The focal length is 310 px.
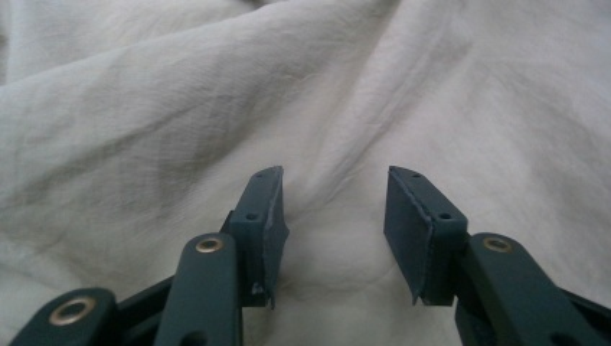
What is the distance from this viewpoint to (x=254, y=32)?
0.122 m

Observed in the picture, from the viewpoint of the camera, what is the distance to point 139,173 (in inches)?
4.00

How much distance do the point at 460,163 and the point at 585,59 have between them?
3.84 inches

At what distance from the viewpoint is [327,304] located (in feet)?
0.326

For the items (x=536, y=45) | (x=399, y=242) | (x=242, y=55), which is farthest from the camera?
(x=536, y=45)

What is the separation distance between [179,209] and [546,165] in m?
0.140

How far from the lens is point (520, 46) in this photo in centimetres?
15.8

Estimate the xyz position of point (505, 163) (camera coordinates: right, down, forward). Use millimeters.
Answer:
(79, -4, 123)

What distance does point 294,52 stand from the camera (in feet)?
0.426

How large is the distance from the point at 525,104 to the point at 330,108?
3.48 inches

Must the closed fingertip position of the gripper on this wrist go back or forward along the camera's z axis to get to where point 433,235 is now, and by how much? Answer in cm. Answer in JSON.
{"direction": "back", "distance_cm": 4.3}

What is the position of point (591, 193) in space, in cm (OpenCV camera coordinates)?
(10.7, 0.8, 11.6)

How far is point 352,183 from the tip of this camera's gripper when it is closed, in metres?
0.010

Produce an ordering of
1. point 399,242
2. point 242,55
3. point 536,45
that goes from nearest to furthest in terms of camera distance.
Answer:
point 399,242, point 242,55, point 536,45

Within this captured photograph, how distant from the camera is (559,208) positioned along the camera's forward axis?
114 mm

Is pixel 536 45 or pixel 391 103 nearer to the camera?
pixel 391 103

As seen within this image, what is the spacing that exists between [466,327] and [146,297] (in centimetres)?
6.6

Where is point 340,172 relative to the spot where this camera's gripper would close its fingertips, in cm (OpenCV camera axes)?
(0.3, -0.8, 0.2)

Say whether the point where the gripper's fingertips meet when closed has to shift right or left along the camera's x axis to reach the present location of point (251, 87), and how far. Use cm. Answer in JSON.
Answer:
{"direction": "left", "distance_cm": 3.0}

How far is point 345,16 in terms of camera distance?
5.44 inches

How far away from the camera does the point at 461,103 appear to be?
139 mm

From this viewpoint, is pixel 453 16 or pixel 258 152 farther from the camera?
pixel 453 16

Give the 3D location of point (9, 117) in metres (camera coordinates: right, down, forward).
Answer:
(-0.093, -0.017, 0.097)

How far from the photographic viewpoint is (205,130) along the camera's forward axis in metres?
0.110

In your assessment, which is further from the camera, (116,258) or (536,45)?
(536,45)

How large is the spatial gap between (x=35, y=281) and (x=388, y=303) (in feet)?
0.354

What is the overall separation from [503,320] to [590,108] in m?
0.135
